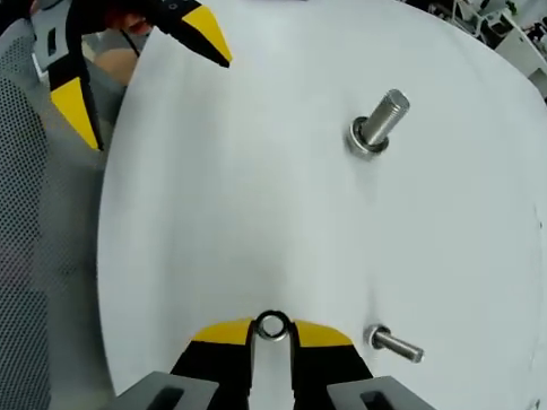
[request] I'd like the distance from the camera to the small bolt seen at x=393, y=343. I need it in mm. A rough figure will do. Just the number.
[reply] 124
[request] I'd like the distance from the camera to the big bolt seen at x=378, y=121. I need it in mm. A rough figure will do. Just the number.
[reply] 152
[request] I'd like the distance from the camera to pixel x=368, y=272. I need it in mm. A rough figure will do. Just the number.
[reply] 169
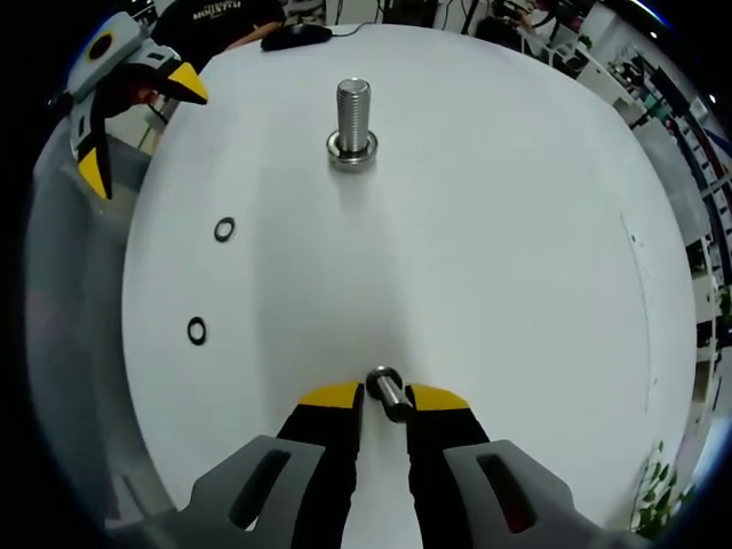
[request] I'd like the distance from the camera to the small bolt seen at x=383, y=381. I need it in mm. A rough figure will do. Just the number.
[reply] 122
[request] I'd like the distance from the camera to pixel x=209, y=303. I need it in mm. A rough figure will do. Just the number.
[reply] 134
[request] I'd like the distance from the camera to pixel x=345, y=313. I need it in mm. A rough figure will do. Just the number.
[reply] 140
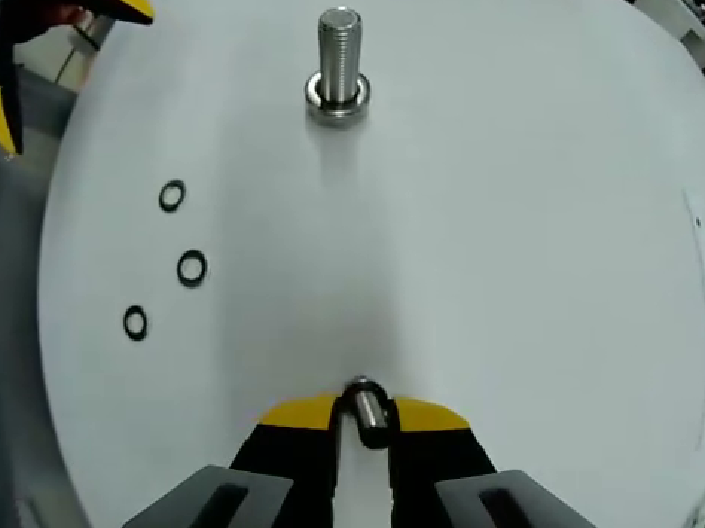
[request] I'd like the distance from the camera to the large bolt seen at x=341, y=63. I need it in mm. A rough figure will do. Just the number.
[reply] 122
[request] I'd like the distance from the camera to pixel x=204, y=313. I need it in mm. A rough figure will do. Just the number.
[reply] 143
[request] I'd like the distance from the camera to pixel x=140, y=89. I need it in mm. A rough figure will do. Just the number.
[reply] 169
